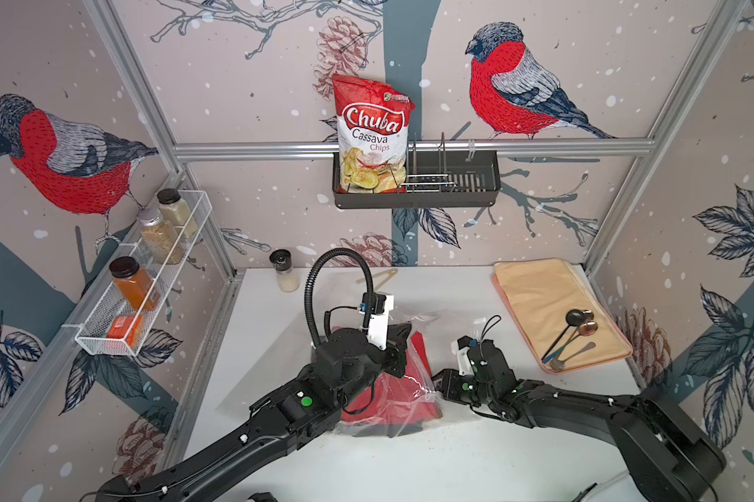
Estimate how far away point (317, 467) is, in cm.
86.4
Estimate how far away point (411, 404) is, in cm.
75.6
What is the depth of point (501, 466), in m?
0.839
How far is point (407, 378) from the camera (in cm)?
76.9
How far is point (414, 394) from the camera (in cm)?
75.5
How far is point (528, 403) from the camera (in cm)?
64.0
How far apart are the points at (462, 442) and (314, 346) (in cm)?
51.7
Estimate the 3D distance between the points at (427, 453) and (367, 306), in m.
0.457
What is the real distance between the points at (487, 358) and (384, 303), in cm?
23.7
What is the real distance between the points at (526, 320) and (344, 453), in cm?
62.1
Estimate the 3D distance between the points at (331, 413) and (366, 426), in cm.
29.6
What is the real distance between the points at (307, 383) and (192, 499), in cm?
20.2
